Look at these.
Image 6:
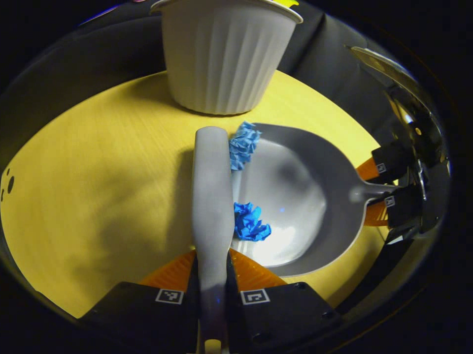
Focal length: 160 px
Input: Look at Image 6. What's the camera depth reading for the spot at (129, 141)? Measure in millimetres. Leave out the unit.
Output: 194
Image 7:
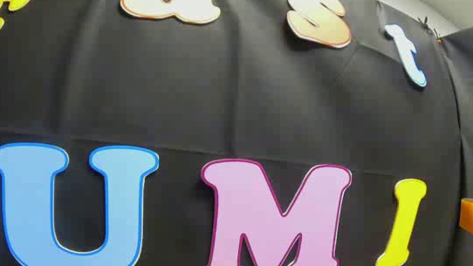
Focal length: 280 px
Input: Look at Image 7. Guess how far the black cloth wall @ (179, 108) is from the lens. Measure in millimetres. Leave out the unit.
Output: 508
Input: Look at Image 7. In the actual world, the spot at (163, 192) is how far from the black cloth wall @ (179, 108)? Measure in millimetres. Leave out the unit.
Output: 179
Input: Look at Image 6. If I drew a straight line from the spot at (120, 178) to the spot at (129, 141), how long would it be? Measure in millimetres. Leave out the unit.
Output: 70
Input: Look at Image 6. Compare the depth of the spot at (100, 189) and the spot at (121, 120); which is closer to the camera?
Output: spot at (100, 189)
